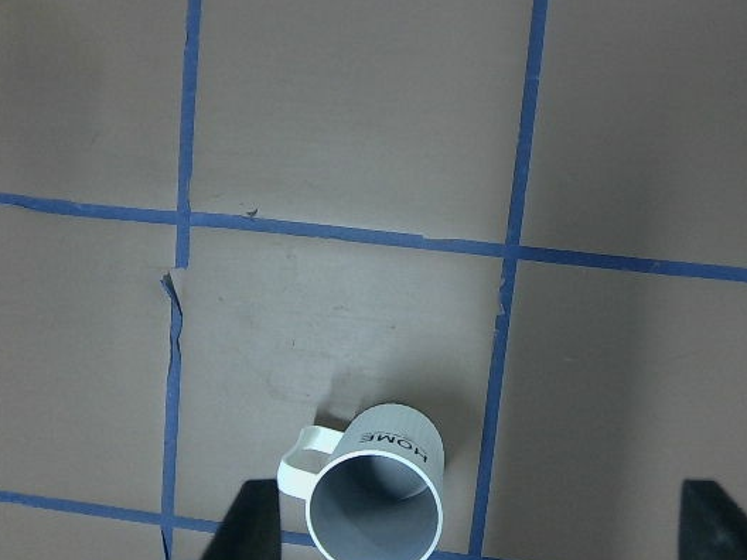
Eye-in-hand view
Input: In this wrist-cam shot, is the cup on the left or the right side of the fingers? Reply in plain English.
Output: The answer is left.
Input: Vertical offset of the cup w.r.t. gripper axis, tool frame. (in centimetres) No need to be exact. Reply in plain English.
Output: 15 cm down relative to the gripper axis.
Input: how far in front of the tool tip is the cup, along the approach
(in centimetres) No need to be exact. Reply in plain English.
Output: About 31 cm.
